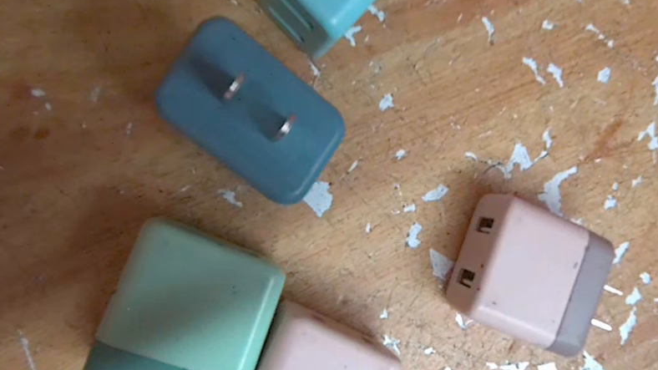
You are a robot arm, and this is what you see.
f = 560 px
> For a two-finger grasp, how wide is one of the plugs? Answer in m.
0.050m
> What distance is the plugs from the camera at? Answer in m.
0.183m
